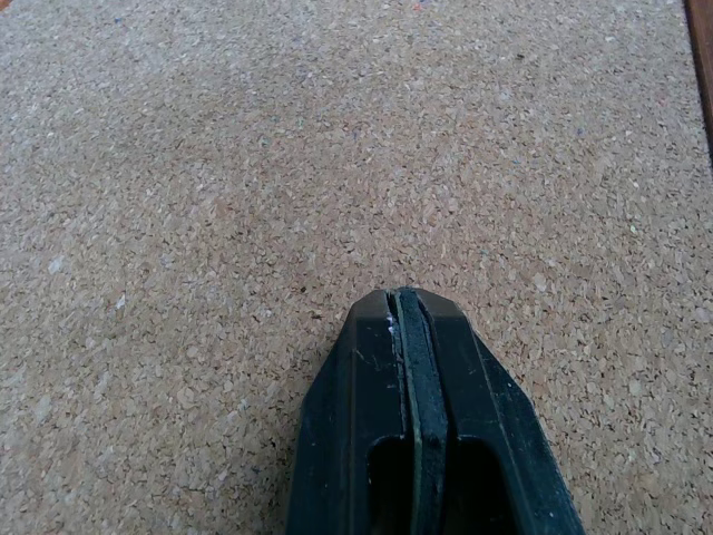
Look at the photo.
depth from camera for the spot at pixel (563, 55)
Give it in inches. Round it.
6 in
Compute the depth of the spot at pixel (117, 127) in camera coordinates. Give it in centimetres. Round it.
14 cm
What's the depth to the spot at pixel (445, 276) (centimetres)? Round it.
11 cm
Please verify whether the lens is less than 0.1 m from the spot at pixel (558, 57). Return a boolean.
false
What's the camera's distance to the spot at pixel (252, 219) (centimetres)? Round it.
12 cm
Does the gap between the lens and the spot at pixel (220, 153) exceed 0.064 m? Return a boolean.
true
